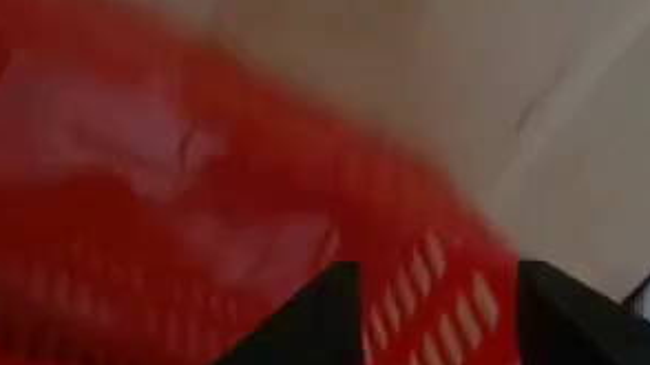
What depth does the camera see pixel (529, 355) at?
9.4 cm

What depth would a depth sensor at the camera report for pixel (620, 213)?
21.8 cm

Estimate, in the real 3D scene, the distance from the loose red basket @ (49, 253) to pixel (299, 193).
7.3 cm

Pixel (642, 266) or pixel (120, 175), which one's closer?
pixel (120, 175)

